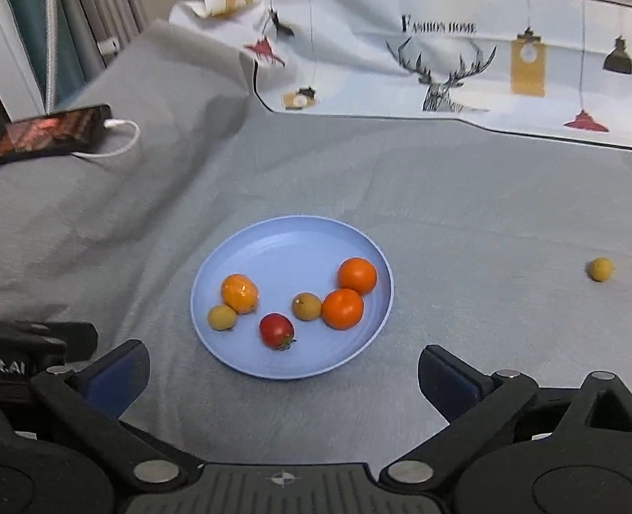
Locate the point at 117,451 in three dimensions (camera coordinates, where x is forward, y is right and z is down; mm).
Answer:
(59, -31, 32)

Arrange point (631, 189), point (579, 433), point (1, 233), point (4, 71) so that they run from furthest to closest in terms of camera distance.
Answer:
point (4, 71), point (631, 189), point (1, 233), point (579, 433)

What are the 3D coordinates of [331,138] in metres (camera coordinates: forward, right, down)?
(0.601, 0.024, -0.168)

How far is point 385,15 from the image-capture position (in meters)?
0.617

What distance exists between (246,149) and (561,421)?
0.586 metres

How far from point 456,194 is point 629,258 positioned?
0.229 meters

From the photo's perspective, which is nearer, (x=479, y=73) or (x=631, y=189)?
(x=631, y=189)

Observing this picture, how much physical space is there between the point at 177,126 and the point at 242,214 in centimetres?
13.4

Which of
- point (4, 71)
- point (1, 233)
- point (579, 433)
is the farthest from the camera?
point (4, 71)

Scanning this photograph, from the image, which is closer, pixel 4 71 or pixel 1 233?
pixel 1 233

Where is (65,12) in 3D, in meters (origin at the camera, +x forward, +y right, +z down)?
(0.722, -0.545, -0.539)

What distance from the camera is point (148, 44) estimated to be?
0.484m

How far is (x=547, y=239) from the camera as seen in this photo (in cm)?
43.7

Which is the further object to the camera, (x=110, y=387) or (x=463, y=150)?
(x=463, y=150)

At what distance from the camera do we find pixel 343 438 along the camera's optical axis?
0.327 m

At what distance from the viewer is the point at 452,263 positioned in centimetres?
43.3

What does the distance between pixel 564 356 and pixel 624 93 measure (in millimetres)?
500

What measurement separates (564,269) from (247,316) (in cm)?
33.5

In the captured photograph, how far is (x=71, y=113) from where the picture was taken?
0.411m

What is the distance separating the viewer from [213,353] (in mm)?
362

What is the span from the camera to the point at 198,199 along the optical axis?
1.761ft

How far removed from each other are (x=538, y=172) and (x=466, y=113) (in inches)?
6.12

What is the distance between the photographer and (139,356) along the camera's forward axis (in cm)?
11.9
